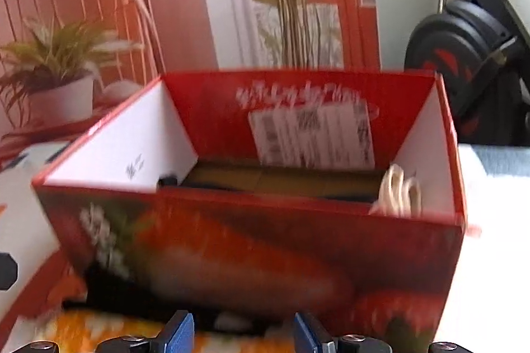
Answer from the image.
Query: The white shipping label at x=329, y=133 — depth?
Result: 42.7 cm.
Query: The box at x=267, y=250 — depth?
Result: 25.1 cm.
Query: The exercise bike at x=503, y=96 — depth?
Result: 83.2 cm.
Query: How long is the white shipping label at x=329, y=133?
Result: 12.9 cm.
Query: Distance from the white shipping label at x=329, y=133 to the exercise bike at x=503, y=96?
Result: 70.4 cm.
